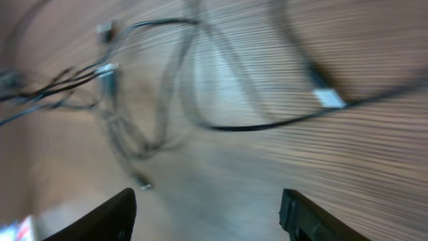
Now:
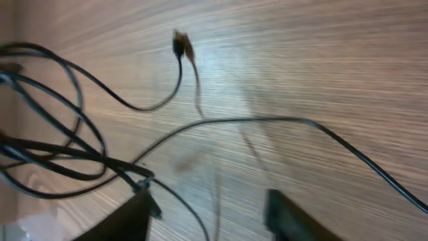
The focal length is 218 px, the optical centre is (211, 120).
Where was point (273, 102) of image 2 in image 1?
[165, 96]
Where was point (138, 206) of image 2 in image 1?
on the gripper
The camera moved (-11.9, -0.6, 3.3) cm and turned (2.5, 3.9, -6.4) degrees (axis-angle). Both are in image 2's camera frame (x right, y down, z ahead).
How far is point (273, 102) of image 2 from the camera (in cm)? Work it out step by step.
Match in image 1: (165, 96)
Lens distortion: small
With the camera's turn undone = (165, 96) rotated by (-2.5, -3.9, 6.4) degrees = (152, 99)
Shift in x = 152 − 273 = -121 px
Pixels from centre = 152 − 211 = -59 px
Depth = (focal length × move right − pixels from centre × move ahead) ÷ shift = (218 × (-11.9) − (-59) × 3.3) ÷ (-121) = (-2594.2 − (-194.7)) ÷ (-121) = -2399.5 ÷ (-121) = 19.8 cm
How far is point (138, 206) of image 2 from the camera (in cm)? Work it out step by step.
Match in image 1: it moves with the camera, so can't triangulate
Depth ≈ 7.6 cm
